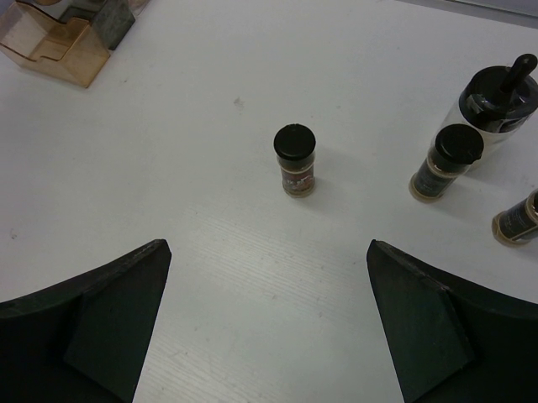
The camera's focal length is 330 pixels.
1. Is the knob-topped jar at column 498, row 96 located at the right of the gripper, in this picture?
Yes
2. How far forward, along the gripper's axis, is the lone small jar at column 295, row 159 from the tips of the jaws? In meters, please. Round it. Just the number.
0.16
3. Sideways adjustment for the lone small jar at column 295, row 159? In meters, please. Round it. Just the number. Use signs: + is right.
0.03
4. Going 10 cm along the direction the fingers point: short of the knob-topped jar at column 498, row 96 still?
Yes
